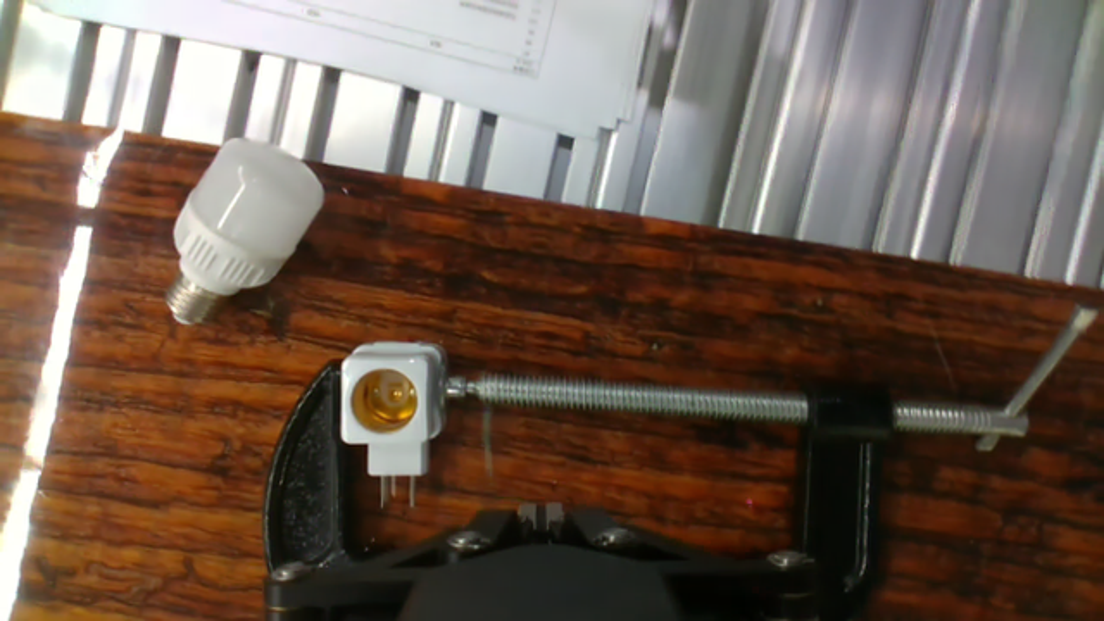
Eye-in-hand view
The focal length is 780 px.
**Assuming the light bulb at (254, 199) stays put, should the white socket block at (416, 359) be carried down or up in the picture to reach it?**
Up

**Fingers open to 60 mm. Is the white socket block at (416, 359) narrow enough for them? (Y/N)**
Y

